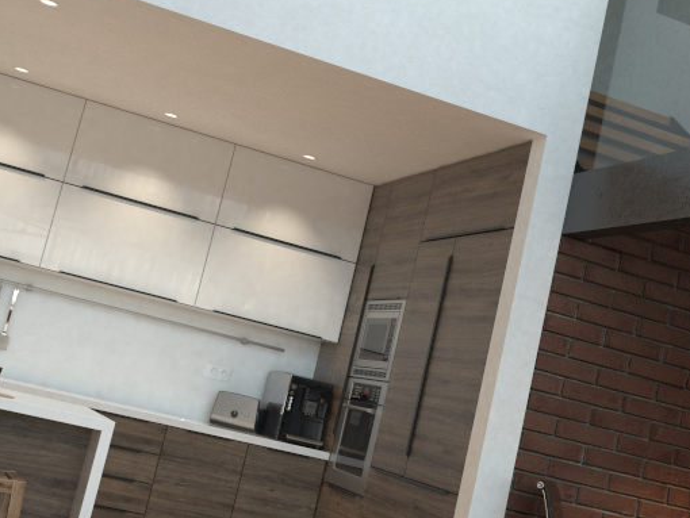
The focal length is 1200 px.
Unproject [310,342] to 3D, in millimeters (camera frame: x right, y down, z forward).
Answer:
(-205, 498, 7203)

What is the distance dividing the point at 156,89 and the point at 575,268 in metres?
2.27

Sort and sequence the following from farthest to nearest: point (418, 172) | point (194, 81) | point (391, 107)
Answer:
point (418, 172) > point (194, 81) > point (391, 107)

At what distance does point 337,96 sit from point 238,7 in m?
0.76

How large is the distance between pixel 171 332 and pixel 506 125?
8.85ft

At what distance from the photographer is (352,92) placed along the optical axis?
5130 mm

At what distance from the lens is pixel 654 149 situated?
4.64 meters

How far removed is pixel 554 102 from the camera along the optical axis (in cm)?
510

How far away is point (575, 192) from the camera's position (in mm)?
5051

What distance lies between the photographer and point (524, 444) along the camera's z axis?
4978mm

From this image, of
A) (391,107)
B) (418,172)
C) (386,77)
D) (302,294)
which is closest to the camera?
(386,77)

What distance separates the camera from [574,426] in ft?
16.6

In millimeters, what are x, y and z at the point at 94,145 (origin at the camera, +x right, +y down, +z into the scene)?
(-1363, -618, 6514)

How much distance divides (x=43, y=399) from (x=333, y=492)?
1.97 metres

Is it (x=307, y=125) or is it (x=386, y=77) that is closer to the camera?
(x=386, y=77)

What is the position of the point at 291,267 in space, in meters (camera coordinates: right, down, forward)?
(-0.30, 0.04, 6.85)

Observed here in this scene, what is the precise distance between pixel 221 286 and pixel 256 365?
628 millimetres

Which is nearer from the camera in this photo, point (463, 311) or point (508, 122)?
point (508, 122)

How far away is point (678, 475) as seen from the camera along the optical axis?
17.1 ft

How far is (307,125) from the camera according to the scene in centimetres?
592

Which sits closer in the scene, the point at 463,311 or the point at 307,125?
the point at 463,311

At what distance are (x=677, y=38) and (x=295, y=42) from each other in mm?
1509

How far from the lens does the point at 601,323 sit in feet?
16.8
